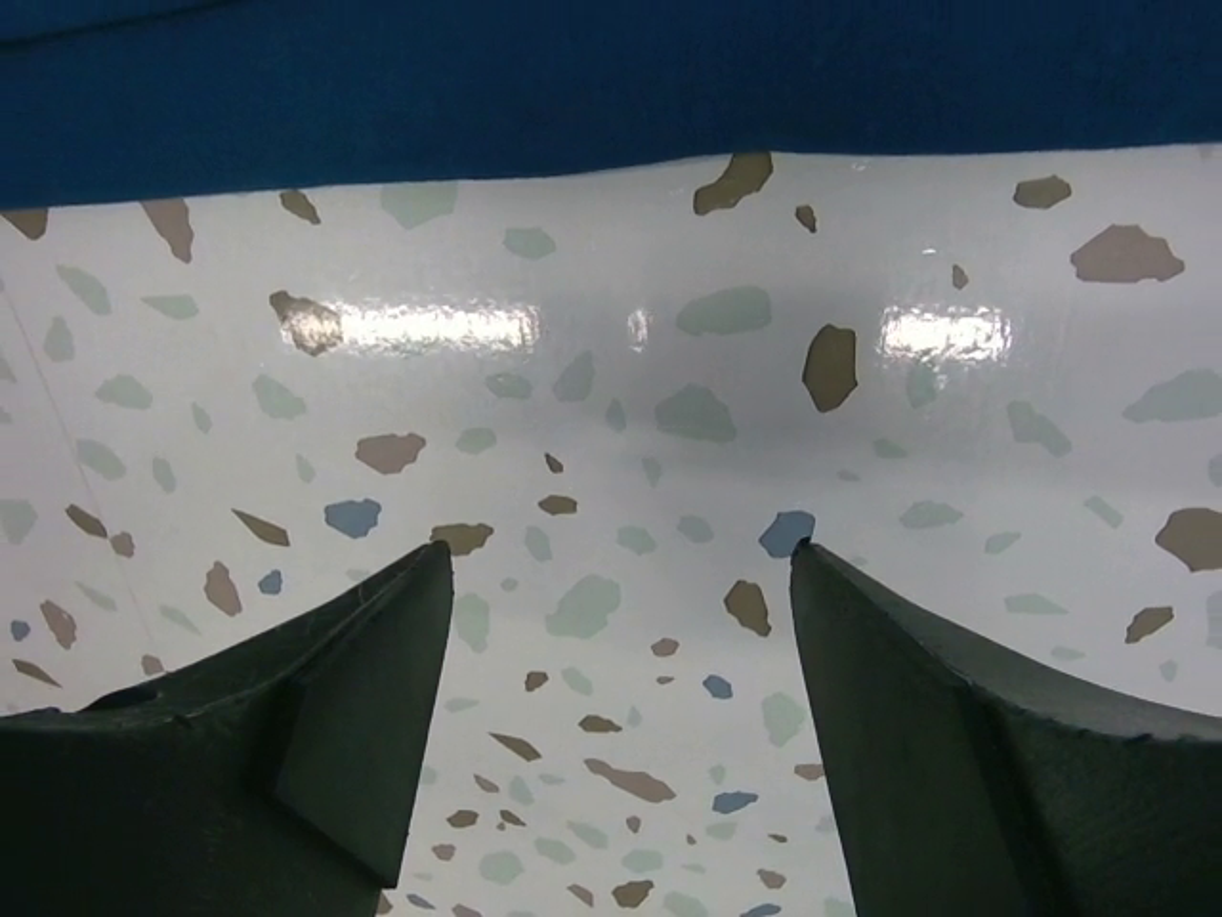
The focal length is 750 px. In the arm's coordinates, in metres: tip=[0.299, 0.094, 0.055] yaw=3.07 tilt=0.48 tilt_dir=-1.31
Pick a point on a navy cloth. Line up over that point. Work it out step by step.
Navy cloth: at (239, 94)
Going straight down, the gripper lands at: (651, 467)
Gap right in the image: about -0.089 m
Gap up in the image: about 0.085 m
Image right, in the arm's axes = (cos(yaw), sin(yaw)) = (cos(3.07), sin(3.07)) = (-0.997, 0.072)
Image up, in the arm's axes = (-sin(yaw), cos(yaw)) = (-0.072, -0.997)
Move = gap right * image right + gap up * image up = -0.089 * (-0.997, 0.072) + 0.085 * (-0.072, -0.997) = (0.083, -0.091) m
New position = tip + move = (0.299, 0.094) + (0.083, -0.091) = (0.382, 0.003) m
Length of the move = sqrt(0.083^2 + (-0.091)^2) = 0.123 m
Already lined up (within 0.02 m)? 0.123 >= 0.02, so no
